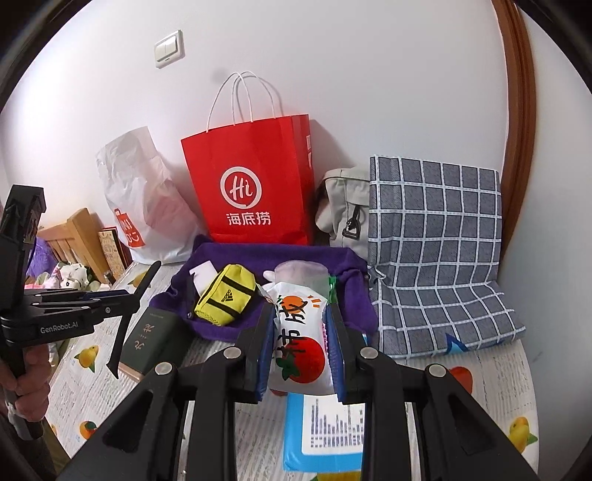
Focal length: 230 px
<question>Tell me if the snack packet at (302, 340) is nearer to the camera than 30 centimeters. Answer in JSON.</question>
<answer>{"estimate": true}</answer>
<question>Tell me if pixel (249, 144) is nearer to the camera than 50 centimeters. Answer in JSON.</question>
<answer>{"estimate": true}</answer>
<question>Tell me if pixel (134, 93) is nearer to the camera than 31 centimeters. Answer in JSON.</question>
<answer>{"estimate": false}</answer>
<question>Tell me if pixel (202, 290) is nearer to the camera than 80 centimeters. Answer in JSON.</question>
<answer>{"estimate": true}</answer>
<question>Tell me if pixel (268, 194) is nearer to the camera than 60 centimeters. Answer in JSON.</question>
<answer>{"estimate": true}</answer>
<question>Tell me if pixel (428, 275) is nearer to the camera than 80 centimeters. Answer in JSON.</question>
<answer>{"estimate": true}</answer>
